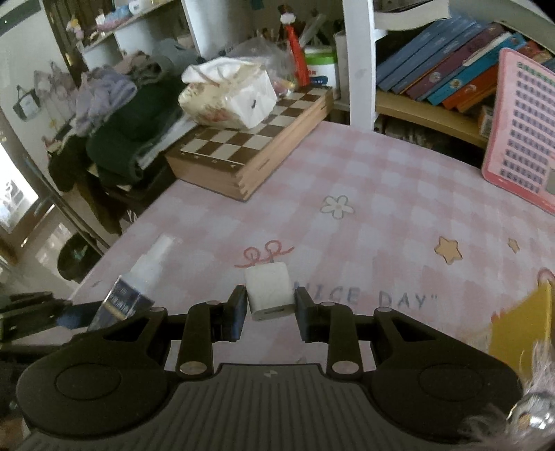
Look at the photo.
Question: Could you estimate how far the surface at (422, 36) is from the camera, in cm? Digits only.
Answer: 27.7

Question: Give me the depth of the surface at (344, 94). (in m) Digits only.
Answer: 0.444

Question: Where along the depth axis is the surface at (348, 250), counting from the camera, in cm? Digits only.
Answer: 26.2

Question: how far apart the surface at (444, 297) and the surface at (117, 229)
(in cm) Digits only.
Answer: 68.6

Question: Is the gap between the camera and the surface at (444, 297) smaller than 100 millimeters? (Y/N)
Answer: N

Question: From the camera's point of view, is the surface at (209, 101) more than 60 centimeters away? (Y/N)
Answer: N

